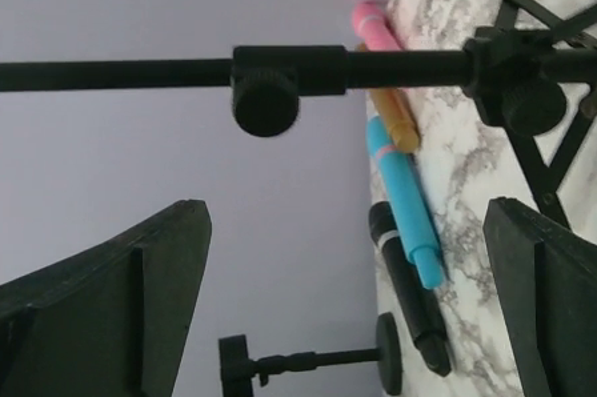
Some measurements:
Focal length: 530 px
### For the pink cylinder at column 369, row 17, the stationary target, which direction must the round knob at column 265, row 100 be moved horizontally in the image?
Right

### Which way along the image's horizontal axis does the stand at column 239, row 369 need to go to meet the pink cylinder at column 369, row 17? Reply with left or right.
Right

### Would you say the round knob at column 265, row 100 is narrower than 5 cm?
Yes

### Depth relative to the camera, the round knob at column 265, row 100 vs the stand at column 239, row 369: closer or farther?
Closer

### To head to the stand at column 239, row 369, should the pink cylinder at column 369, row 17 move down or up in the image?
Down

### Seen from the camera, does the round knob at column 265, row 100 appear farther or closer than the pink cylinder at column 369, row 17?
Closer

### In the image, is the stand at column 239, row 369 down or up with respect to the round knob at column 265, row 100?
Down

